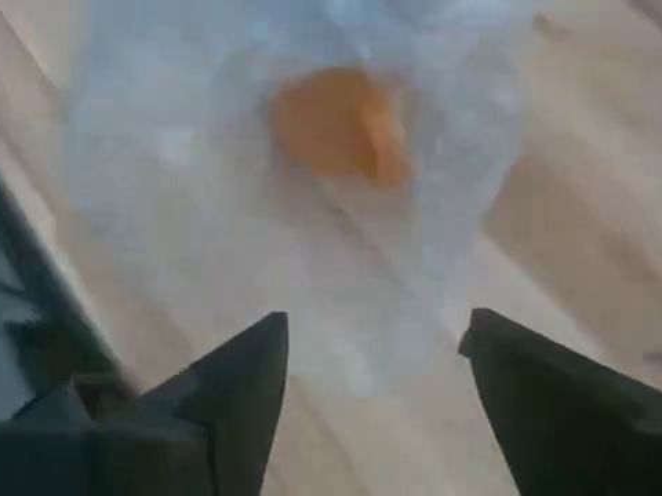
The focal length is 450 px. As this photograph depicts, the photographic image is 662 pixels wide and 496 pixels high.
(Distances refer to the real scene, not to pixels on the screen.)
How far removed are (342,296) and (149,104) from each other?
0.545 feet

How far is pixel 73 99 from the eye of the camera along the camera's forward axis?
27.3 centimetres

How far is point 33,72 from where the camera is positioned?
28.1 centimetres

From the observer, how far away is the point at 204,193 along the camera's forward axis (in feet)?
0.820

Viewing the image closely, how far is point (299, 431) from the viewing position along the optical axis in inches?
8.33

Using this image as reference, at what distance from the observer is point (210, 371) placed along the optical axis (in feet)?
0.233

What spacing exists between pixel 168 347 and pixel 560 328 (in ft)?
0.646

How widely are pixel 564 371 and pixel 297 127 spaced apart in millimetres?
214

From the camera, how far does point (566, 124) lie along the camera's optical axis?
0.254 metres

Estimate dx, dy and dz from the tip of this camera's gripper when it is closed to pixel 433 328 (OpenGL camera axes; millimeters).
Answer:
(40, -21, -114)

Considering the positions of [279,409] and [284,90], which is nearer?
[279,409]

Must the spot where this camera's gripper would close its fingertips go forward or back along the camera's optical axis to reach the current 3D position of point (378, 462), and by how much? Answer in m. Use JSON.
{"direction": "forward", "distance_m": 0.098}

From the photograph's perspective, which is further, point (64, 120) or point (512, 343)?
point (64, 120)

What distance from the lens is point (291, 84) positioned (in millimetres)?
267

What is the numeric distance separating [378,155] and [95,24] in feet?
0.683

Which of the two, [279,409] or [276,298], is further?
[276,298]

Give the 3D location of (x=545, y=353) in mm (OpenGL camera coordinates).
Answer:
(38, -19, -79)

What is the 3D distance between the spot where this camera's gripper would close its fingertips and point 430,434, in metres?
0.127

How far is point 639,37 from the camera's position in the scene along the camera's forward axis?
26.9 cm

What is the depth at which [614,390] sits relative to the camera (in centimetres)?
6.5

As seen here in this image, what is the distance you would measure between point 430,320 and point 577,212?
0.100 metres

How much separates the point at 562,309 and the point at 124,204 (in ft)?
0.788

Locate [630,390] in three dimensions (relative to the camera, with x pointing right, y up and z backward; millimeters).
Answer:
(44, -21, -65)

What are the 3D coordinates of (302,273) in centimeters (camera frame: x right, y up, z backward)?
(-1.5, -1.3, -23.4)

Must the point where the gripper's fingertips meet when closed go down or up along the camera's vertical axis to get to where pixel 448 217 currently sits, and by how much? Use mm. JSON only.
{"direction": "up", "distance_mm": 36}
